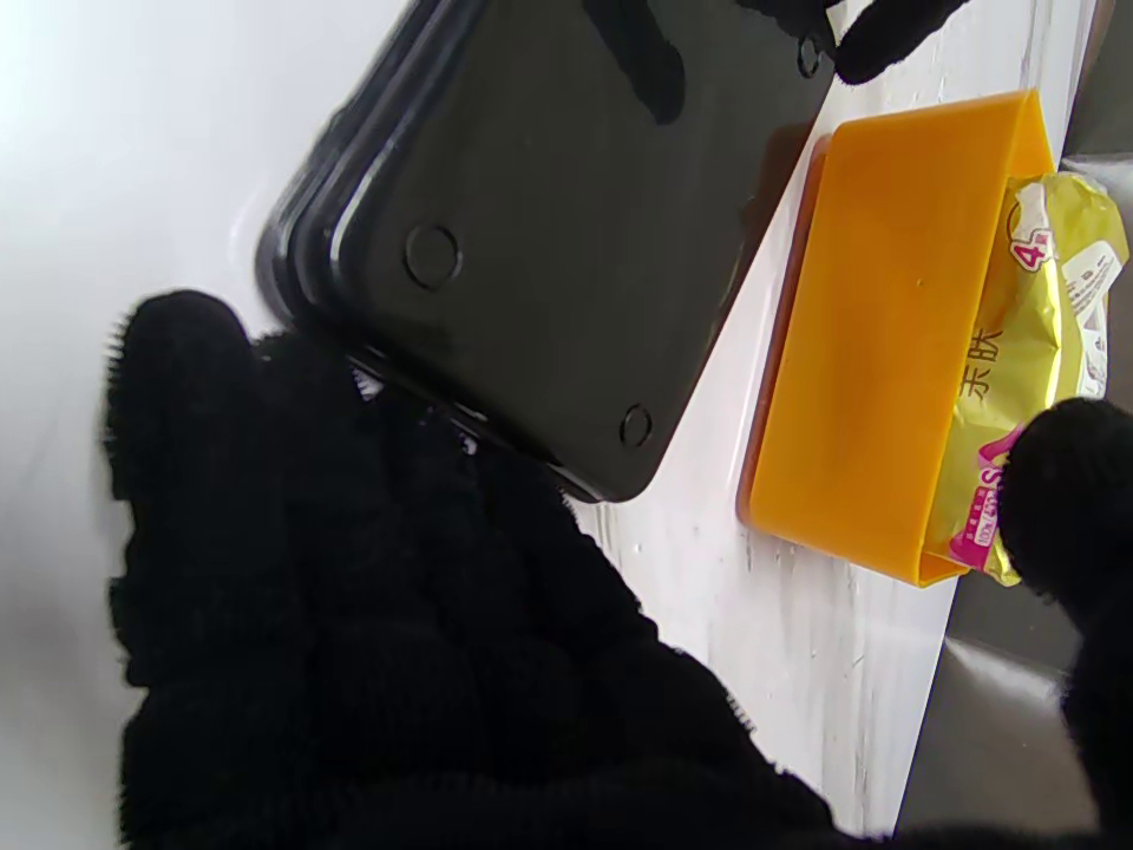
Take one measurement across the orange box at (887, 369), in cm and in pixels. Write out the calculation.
Actual span ~ 15.6 cm
Edge pixels: (847, 559), (944, 105)
Span in the image = sqrt((944 - 847)**2 + (559 - 105)**2) = 464 px
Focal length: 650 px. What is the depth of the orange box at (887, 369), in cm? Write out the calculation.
Depth = focal length * actual span / span in the image = 650 * 15.6 / 464 = 21.9 cm
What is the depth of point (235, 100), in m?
0.11
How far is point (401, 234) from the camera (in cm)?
9.7
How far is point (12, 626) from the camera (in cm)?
10.2
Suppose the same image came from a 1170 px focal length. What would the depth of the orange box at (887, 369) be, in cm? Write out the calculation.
Depth = focal length * actual span / span in the image = 1170 * 15.6 / 464 = 39.3 cm
